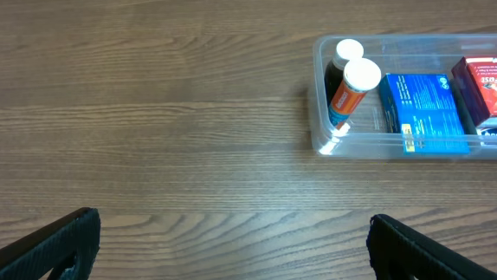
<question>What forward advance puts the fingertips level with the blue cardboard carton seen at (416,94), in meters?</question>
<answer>0.282</answer>
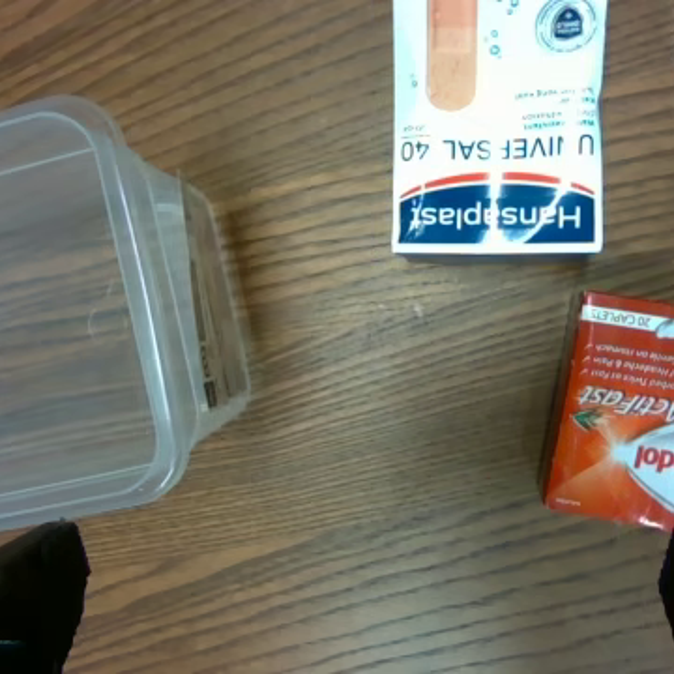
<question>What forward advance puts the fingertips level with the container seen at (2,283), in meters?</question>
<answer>0.219</answer>
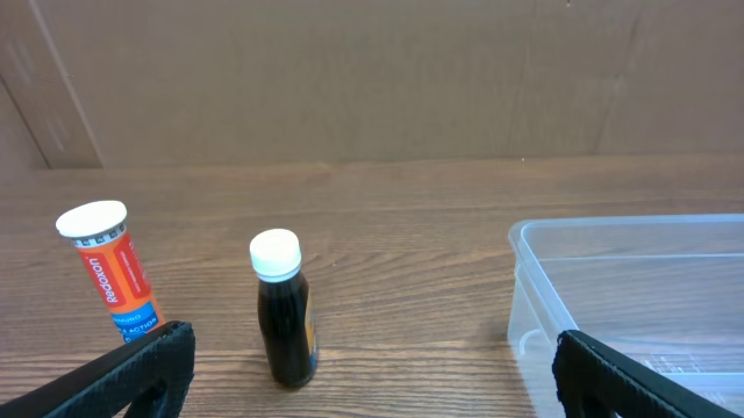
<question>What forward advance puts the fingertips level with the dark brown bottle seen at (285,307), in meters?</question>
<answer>0.109</answer>
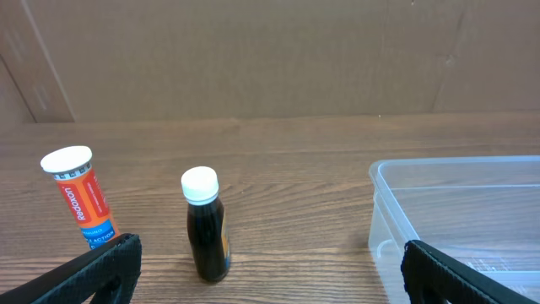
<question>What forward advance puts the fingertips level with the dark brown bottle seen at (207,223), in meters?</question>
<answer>0.109</answer>
